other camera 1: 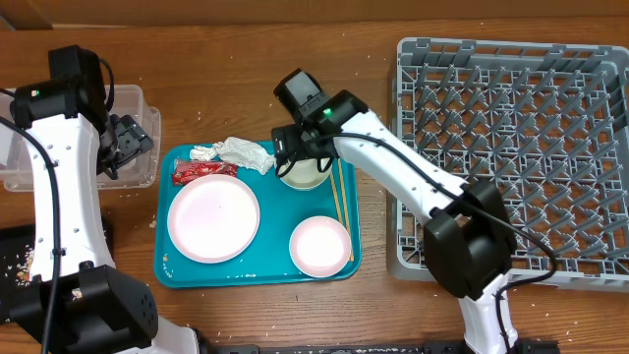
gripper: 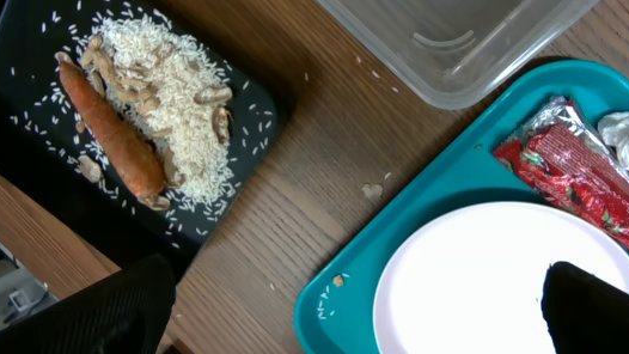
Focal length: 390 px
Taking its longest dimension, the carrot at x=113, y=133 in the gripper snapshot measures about 14.0cm.
